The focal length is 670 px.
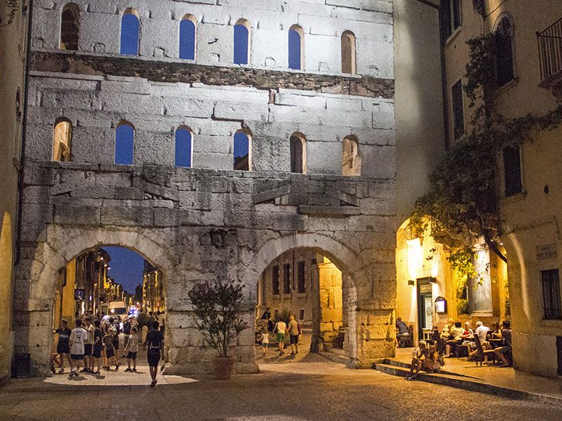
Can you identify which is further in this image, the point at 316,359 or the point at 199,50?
the point at 316,359

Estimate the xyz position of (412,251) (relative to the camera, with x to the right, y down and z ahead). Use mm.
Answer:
(4383, 1380, 22259)

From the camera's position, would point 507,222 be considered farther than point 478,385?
Yes

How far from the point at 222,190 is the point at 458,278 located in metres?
7.16

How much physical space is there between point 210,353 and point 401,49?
31.1 ft

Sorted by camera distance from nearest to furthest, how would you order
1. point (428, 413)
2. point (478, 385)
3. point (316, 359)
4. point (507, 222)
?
point (428, 413), point (478, 385), point (507, 222), point (316, 359)

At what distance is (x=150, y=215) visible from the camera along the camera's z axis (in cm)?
1612

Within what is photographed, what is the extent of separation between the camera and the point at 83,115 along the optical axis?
16.2 meters

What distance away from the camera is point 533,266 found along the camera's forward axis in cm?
1416

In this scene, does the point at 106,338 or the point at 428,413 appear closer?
the point at 428,413

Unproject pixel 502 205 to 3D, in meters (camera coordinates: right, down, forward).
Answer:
(5.14, -0.12, 15.39)

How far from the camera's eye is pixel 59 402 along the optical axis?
38.1 feet

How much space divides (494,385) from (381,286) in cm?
538

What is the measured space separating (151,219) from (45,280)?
8.94 feet

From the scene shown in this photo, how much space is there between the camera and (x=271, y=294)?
34.6m

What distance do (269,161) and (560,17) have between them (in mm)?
7465

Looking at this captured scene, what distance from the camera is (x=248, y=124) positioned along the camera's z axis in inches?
667

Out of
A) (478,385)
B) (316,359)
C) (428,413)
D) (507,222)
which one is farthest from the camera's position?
(316,359)

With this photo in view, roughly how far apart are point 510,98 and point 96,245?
1011cm

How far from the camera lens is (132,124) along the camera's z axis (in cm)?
1657

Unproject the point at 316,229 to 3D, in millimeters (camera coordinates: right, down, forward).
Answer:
(900, 476, 16945)

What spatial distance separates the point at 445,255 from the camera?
19.6 meters

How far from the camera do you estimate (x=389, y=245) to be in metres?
17.3
